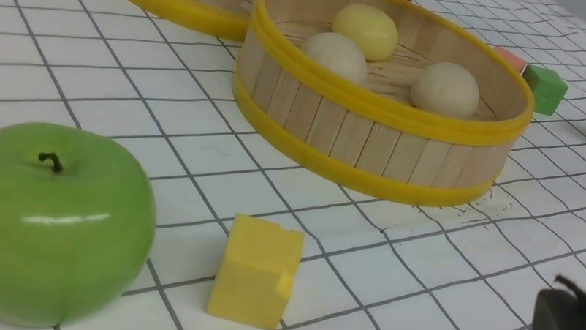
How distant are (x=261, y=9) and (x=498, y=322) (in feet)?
0.824

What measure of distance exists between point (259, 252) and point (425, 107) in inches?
8.82

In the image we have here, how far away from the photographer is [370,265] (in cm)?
37.0

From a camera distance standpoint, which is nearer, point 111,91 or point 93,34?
point 111,91

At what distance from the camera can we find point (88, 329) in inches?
11.08

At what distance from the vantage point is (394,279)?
368mm

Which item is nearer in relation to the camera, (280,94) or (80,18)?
(280,94)

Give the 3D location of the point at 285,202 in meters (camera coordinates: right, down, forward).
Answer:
(-0.004, 0.022, 0.394)

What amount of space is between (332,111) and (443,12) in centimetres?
49.6

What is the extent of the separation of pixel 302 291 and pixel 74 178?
0.443 feet

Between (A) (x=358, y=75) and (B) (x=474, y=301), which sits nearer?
(B) (x=474, y=301)

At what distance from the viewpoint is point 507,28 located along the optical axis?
877mm

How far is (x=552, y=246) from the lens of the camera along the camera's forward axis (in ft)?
1.468

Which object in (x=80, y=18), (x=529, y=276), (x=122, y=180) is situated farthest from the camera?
(x=80, y=18)

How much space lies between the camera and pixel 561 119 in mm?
650

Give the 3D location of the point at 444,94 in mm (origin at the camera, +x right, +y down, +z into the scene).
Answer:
(109, -51, 470)

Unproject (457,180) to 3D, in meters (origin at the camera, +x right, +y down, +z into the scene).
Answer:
(0.109, 0.010, 0.428)

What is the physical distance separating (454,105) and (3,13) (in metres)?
0.314

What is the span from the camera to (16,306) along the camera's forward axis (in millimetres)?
253

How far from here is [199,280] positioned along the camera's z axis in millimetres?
323

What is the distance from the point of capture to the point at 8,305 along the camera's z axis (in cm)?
25.3

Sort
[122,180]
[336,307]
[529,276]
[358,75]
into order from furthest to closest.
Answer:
[358,75], [529,276], [336,307], [122,180]

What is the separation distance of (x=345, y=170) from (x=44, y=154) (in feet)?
0.680
